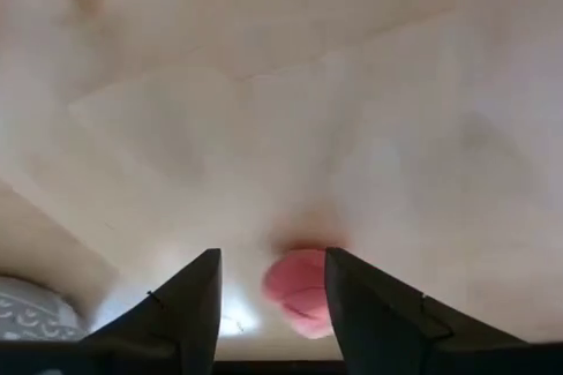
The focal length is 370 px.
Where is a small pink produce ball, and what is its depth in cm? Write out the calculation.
Position in the image: (294, 290)
Edges: (291, 251), (300, 334)
Size in the image = √((300 − 291)² + (334 − 251)²) = 83 px
Real size ≈ 2.8 cm
Depth = focal length × real size ÷ size in the image = 370 × 2.8 ÷ 83 = 12.5 cm
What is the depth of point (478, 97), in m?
0.086
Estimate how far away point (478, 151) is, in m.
0.098
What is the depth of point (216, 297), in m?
0.091
